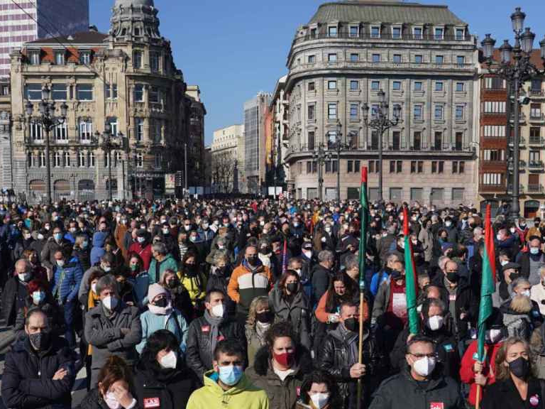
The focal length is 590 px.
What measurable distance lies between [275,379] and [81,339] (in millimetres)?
3582

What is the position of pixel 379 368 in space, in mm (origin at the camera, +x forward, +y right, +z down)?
(5582, 1006, 1542)

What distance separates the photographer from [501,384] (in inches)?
172

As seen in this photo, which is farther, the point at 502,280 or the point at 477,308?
the point at 502,280

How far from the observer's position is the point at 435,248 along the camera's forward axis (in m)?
14.1

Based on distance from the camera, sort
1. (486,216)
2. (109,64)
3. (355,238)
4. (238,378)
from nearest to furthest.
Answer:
(238,378)
(486,216)
(355,238)
(109,64)

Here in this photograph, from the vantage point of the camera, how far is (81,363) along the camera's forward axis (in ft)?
25.4

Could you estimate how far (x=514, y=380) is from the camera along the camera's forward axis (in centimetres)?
440

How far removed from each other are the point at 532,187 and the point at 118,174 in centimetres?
4410

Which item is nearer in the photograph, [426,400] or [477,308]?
[426,400]

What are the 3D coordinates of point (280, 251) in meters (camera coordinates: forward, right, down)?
(11.64, 0.16, 0.93)

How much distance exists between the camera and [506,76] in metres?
17.7

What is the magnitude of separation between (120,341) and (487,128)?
6397cm

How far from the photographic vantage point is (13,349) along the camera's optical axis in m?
4.94

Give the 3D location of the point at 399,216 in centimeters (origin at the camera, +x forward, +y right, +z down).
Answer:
(2111, 451, 44)

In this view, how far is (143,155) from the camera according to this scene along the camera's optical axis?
65.2m

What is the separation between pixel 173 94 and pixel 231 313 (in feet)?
215

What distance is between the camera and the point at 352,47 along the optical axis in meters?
64.8

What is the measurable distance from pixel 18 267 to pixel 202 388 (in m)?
4.71

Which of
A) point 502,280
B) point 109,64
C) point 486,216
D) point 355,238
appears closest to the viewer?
point 486,216

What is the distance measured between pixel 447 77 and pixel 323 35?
14.5 meters

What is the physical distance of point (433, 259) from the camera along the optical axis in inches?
538

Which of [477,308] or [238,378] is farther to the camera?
[477,308]
